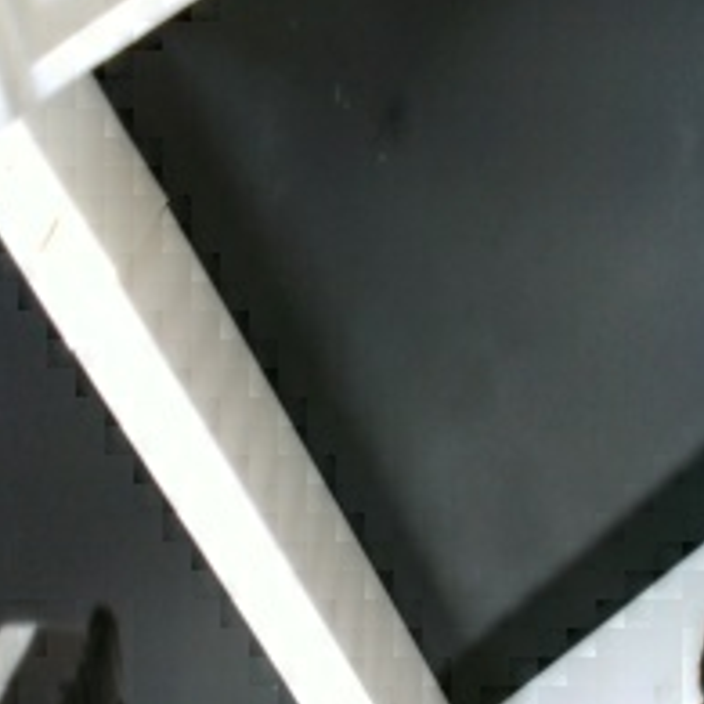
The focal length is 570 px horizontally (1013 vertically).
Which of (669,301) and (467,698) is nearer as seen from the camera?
(669,301)

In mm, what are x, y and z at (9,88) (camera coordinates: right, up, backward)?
(-62, 27, -105)

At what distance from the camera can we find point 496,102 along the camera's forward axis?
0.148m

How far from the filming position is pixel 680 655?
0.170 metres

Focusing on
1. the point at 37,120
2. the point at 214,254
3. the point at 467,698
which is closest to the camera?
the point at 37,120

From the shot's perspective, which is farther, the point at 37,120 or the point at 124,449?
the point at 124,449

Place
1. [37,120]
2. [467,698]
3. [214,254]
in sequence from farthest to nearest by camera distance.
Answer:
[467,698]
[214,254]
[37,120]

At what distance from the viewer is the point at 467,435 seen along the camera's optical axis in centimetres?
17.7

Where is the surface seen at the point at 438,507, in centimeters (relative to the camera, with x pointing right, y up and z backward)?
(2.8, -2.9, -18.6)

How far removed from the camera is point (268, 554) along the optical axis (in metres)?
0.166

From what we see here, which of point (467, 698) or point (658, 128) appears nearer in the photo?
point (658, 128)

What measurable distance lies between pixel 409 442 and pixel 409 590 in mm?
34

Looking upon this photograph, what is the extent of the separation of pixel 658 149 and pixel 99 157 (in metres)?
0.146

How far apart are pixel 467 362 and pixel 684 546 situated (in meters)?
0.076

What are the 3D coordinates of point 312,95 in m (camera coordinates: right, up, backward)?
(-0.011, 0.039, -0.155)

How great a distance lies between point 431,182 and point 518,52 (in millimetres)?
29

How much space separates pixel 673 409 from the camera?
0.163 meters

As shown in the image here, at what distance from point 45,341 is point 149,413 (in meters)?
0.060

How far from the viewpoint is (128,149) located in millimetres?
164

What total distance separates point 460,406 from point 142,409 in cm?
9.2

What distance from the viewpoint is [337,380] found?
17.9 cm

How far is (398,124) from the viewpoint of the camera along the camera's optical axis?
0.504 feet

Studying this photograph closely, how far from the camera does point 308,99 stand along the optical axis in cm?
15.6
